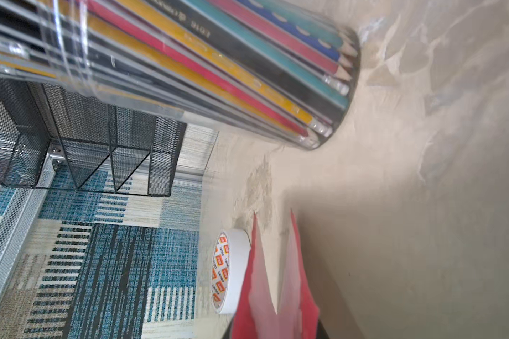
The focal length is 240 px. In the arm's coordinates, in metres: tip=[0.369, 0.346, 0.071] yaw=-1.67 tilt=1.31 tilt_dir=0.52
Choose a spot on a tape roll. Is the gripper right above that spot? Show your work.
Tape roll: at (231, 251)
Spot straight below the gripper: (371, 317)
Error right in the picture ~ -0.159 m
Error up in the picture ~ 0.055 m
Picture right, in the arm's axes = (cos(yaw), sin(yaw)) = (cos(-1.67), sin(-1.67)) = (-0.099, -0.995)
Picture up, in the arm's axes = (-sin(yaw), cos(yaw)) = (0.995, -0.099)
Move = error right * picture right + error up * picture up = -0.159 * (-0.099, -0.995) + 0.055 * (0.995, -0.099) = (0.070, 0.153) m
Target = tip + move = (0.369, 0.346) + (0.070, 0.153) = (0.439, 0.499) m
Distance to move = sqrt(0.070**2 + 0.153**2) = 0.168 m
Lined up (within 0.02 m)? 0.168 >= 0.02, so no
